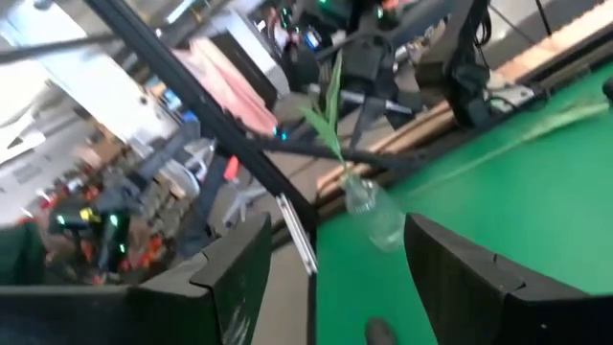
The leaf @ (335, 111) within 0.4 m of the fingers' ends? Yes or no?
yes
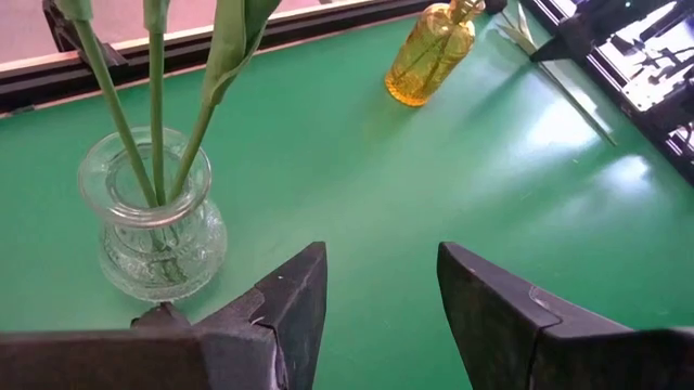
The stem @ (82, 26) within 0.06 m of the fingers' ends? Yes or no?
no
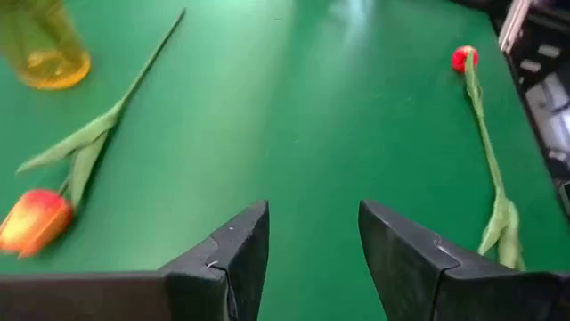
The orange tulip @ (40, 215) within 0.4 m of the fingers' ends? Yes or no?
yes
